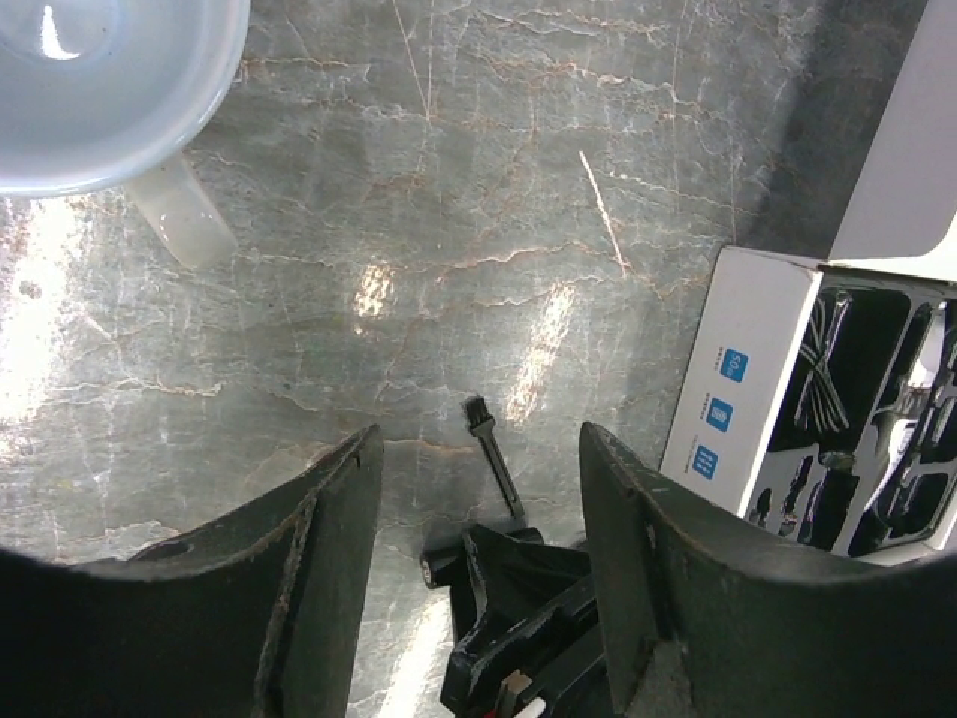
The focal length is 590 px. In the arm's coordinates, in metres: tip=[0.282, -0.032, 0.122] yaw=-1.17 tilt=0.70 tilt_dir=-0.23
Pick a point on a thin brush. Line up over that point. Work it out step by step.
Thin brush: at (480, 418)
Spot straight below the gripper: (362, 326)
Gap right in the image ≈ 0.055 m
Gap up in the image ≈ -0.054 m
Image right, in the arm's axes = (cos(yaw), sin(yaw)) = (cos(-1.17), sin(-1.17)) = (0.390, -0.921)
Image up, in the arm's axes = (-sin(yaw), cos(yaw)) = (0.921, 0.390)
Move = gap right × image right + gap up × image up = 0.055 × (0.390, -0.921) + (-0.054) × (0.921, 0.390) = (-0.028, -0.072) m
New position = tip + move = (0.282, -0.032) + (-0.028, -0.072) = (0.254, -0.104) m
Distance to move = √((-0.028)² + (-0.072)²) = 0.077 m
Lined up already (within 0.02 m)? 0.077 ≥ 0.02, so no
